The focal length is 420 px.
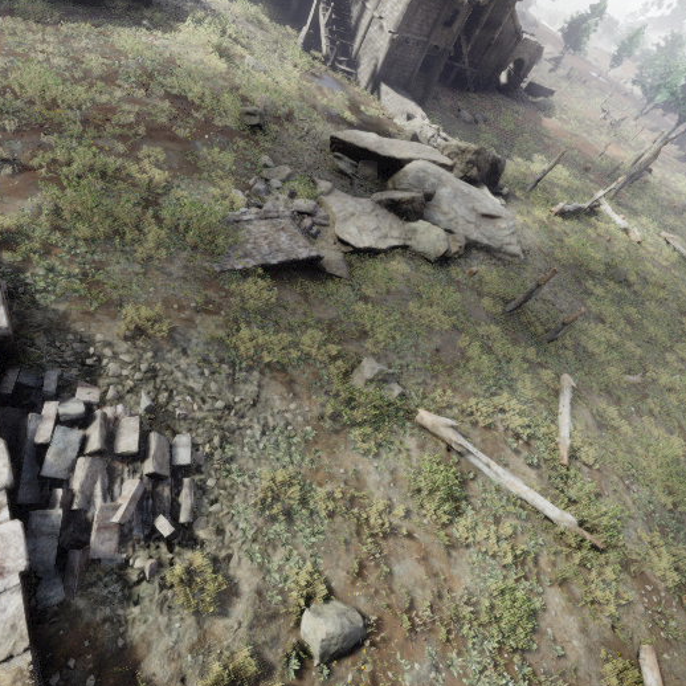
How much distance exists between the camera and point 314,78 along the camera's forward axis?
78.1 ft

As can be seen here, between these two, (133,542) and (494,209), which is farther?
(494,209)

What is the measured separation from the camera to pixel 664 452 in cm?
1359

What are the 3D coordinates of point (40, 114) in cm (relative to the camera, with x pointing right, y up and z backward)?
(-857, 647, -1203)

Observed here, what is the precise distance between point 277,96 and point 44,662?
2104 centimetres

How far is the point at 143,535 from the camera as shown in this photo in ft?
20.8

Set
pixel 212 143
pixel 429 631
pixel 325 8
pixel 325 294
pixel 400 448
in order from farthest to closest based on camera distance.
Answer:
pixel 325 8
pixel 212 143
pixel 325 294
pixel 400 448
pixel 429 631

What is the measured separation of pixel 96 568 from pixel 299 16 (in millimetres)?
36796

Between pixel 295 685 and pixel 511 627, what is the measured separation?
4146 mm

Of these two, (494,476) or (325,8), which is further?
(325,8)

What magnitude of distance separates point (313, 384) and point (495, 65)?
4301cm

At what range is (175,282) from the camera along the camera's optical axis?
383 inches

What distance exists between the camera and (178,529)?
6.75 meters

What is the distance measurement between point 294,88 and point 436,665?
23.0 meters

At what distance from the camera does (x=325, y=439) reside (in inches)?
363

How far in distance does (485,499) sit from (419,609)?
9.66 feet

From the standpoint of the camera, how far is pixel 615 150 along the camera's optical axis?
46.1 metres

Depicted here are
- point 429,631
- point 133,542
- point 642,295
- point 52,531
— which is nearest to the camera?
point 52,531

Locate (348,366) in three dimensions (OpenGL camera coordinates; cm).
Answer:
(16, -59, -1093)

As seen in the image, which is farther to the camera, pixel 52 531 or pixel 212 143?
pixel 212 143

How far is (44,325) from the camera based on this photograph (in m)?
7.66

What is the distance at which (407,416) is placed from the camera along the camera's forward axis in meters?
10.3

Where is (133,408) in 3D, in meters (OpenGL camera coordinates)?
(-3.62, -1.13, -7.34)
